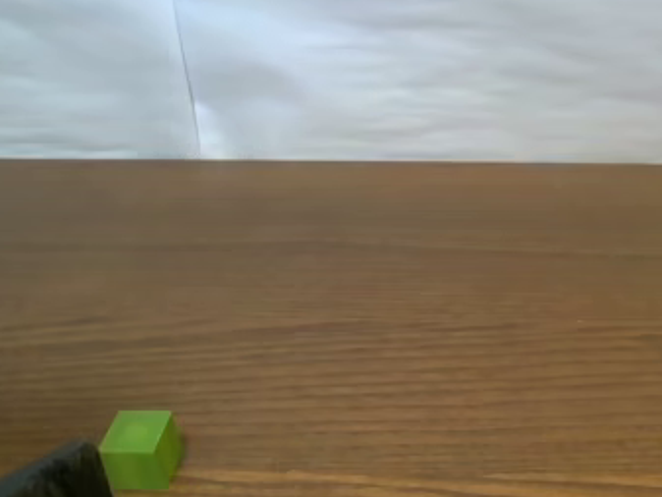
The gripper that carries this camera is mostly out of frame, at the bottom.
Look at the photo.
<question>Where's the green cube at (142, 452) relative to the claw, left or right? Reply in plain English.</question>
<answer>The green cube at (142, 452) is positioned to the gripper's left.</answer>
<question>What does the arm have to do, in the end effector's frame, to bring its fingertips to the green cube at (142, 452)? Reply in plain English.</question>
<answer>Measured from the fingertips in the gripper frame, the green cube at (142, 452) lies 0.126m left, 0.128m down and 0.141m forward.</answer>
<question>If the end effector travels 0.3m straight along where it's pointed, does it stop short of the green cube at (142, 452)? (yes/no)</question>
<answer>No.</answer>
